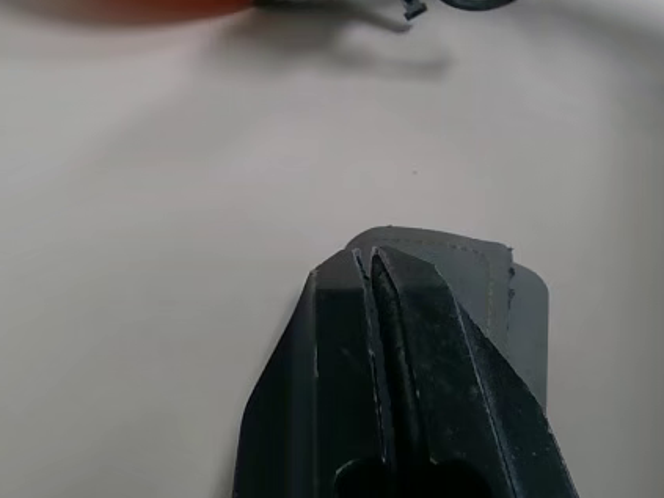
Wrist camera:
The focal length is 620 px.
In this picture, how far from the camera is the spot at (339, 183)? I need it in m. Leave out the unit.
0.244
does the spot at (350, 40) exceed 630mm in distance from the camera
no
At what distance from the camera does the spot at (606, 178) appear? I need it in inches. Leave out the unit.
10.0
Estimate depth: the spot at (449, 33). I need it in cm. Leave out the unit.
33.3
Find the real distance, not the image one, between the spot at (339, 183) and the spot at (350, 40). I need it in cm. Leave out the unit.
11.6
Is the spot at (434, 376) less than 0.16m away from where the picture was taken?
yes
